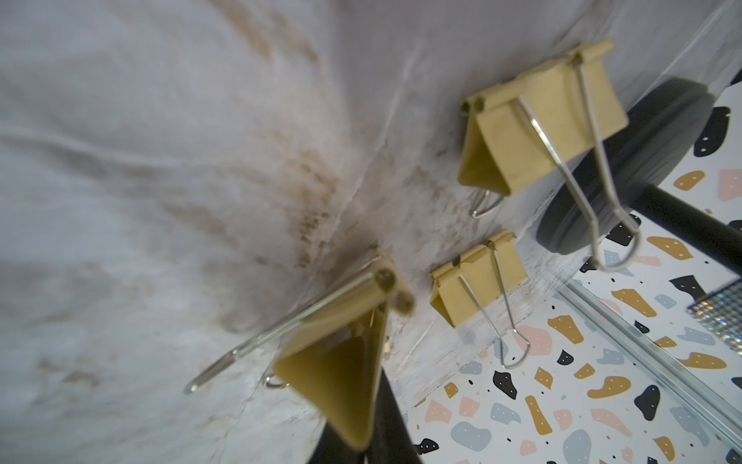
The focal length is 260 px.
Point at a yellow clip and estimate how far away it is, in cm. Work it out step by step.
Location: (452, 300)
Opposite edges: (433, 307), (516, 250)
Size in pixels = √((516 - 433)² + (307 - 250)²) = 101 px
Actual size ≈ 5.2 cm
Depth = focal length · actual size / size in pixels = 260 · 5.2 / 101 = 13.4 cm
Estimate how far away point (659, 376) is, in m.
0.412
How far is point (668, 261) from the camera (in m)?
0.338
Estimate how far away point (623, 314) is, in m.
0.438
